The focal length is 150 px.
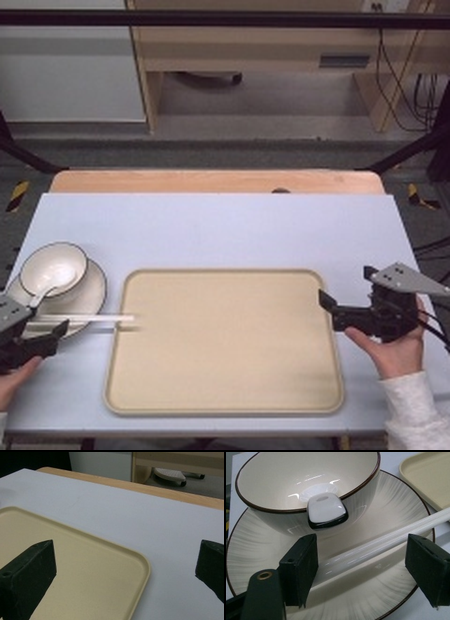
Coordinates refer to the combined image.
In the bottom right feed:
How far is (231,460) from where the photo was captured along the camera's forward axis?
3.574 feet

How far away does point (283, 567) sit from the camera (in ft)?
0.213

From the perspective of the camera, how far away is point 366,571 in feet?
0.429

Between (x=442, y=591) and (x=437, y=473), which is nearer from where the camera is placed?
(x=442, y=591)

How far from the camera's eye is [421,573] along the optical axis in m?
0.076

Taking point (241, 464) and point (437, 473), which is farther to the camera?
point (241, 464)

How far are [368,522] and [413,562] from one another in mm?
84

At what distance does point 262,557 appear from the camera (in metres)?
0.152

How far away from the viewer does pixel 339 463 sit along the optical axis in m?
0.162

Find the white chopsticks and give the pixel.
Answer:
[408, 527]

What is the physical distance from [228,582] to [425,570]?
0.138m

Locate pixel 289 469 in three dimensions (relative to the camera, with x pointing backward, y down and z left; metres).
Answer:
(-0.158, -0.069, 0.050)

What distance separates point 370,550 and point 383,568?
0.048 m

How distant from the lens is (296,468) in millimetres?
161

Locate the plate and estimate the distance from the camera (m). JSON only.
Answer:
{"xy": [393, 504], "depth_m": 0.163}

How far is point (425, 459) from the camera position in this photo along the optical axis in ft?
0.705

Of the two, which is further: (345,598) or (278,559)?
(278,559)

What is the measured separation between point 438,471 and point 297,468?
184 millimetres

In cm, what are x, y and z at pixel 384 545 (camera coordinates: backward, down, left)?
(-9.2, 0.6, -2.9)
